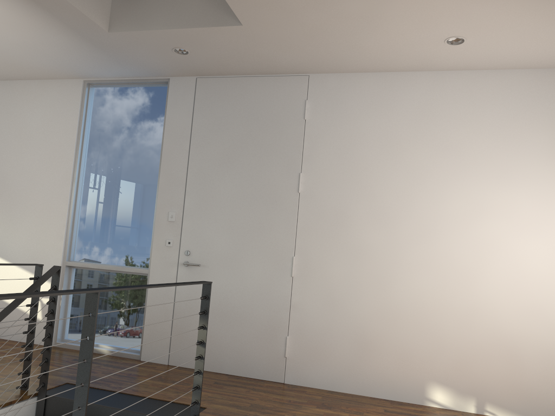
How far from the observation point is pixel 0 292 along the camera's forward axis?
401 centimetres

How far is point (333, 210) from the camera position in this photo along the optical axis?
333 cm

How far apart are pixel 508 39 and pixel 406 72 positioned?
2.32 feet

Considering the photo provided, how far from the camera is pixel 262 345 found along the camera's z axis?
337 cm

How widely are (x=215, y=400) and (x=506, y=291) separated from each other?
190 centimetres

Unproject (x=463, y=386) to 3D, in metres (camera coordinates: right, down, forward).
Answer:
(1.16, 1.04, 3.01)

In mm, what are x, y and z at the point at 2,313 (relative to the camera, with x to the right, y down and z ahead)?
(-1359, 459, 2378)

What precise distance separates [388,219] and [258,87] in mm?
1366

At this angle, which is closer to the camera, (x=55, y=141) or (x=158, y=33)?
(x=158, y=33)

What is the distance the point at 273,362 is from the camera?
334 centimetres

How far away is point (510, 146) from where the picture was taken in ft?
10.1

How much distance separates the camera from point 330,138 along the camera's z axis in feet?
11.1

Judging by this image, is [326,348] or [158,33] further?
[326,348]

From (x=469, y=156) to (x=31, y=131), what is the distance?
3.49m

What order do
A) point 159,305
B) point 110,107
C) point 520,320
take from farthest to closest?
point 110,107 → point 159,305 → point 520,320

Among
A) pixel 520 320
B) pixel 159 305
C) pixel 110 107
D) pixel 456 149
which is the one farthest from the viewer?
pixel 110 107

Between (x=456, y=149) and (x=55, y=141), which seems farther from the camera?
(x=55, y=141)

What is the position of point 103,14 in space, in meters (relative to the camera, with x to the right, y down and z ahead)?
(-1.09, -1.29, 3.01)

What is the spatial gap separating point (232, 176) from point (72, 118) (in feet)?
5.00

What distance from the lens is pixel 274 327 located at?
3362mm

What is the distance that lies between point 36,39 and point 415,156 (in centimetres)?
269

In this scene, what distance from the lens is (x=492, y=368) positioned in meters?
2.98

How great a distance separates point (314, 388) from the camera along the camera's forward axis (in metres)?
3.24
